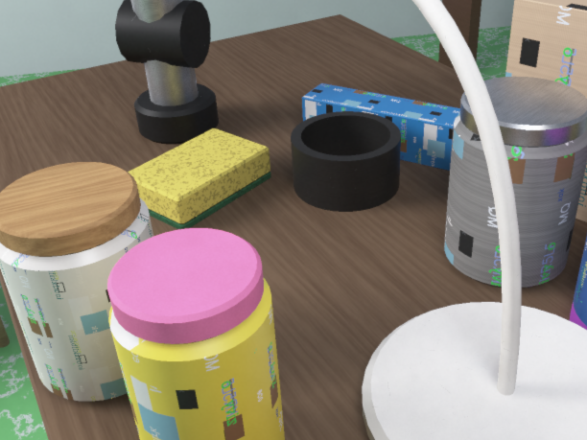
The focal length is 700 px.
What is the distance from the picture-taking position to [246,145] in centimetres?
62.5

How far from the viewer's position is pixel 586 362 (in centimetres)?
40.1

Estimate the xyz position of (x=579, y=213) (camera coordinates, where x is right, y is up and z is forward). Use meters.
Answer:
(0.227, 0.005, 0.551)

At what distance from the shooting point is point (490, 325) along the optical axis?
1.419 ft

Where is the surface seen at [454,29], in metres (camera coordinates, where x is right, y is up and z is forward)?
(0.070, 0.083, 0.305)

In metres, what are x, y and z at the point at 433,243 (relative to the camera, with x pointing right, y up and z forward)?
(0.107, -0.018, 0.538)

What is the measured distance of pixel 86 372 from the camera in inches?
15.88

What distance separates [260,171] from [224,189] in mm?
44

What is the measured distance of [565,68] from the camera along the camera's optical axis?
1.665 ft

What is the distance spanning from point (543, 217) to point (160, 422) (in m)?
0.28

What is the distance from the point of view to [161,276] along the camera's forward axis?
30.2cm

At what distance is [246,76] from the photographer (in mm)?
844

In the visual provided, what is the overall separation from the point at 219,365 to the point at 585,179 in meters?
0.36

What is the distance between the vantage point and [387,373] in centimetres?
40.4

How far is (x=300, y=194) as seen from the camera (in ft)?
1.97
